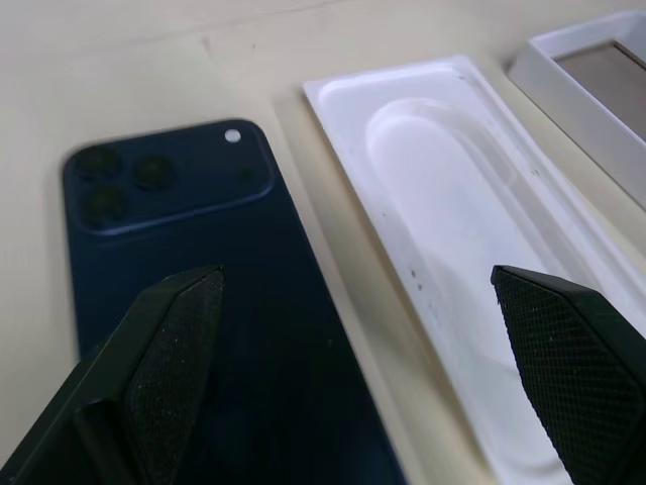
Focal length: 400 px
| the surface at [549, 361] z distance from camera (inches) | 3.0 |
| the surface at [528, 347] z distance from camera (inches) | 3.3 |
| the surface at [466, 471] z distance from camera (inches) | 4.5 |
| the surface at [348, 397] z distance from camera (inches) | 4.7 |
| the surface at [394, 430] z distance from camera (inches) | 4.7 |
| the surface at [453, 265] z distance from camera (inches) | 6.0 |
